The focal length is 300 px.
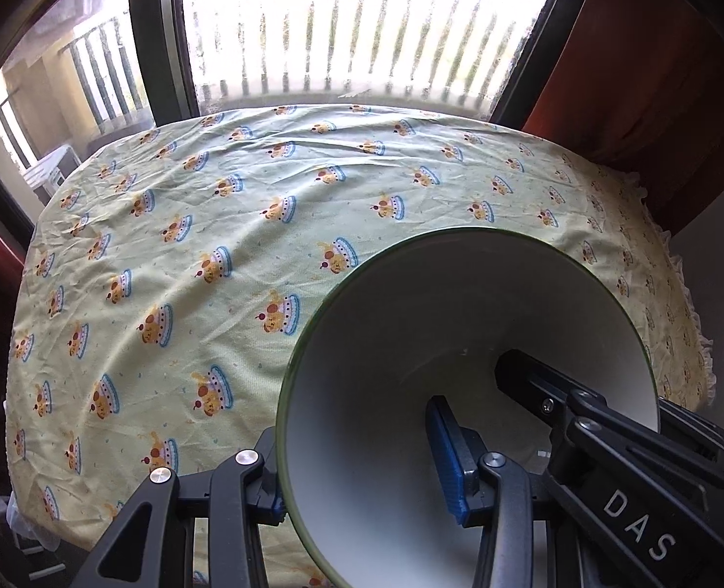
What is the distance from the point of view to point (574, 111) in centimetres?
41.2

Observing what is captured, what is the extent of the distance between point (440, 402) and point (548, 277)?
6.4 cm

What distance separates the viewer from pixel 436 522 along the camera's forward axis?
0.300ft

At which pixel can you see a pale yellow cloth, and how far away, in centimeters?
(221, 215), 28.8 centimeters

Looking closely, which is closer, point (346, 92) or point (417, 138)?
point (417, 138)

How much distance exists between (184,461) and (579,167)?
763 mm

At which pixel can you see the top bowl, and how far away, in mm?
[417, 323], 110 mm

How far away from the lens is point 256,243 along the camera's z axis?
271 mm

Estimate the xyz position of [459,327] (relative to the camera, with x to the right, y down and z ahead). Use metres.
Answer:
(0.039, 0.013, 0.117)

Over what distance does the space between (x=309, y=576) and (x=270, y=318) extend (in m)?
0.216

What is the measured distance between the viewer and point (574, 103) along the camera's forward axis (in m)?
0.398

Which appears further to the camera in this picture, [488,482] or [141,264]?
[141,264]

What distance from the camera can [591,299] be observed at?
9.0cm

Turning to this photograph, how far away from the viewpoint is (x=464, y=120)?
17.54 inches

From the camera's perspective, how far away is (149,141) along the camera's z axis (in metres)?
0.349

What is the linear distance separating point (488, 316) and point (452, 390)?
0.034 meters

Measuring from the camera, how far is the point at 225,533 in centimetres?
4.3

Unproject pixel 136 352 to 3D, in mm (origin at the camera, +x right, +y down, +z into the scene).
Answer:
(-199, 46, 207)

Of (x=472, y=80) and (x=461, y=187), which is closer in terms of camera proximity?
(x=461, y=187)
